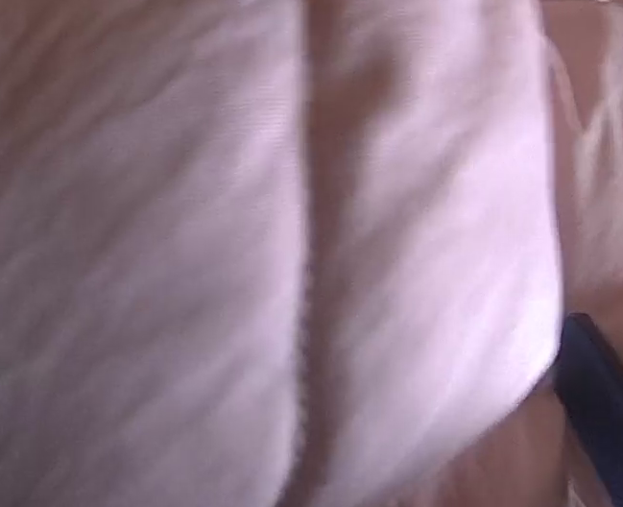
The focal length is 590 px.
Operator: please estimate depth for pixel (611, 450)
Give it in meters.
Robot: Roughly 0.081 m from the viewpoint.
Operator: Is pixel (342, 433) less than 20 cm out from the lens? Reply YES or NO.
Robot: YES
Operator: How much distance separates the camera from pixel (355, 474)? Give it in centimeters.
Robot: Around 7.4 cm.
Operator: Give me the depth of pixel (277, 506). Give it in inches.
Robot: Maybe 2.9 in.
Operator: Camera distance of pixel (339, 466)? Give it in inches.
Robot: 2.9 in, roughly.
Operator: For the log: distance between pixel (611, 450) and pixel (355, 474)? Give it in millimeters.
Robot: I get 41 mm.
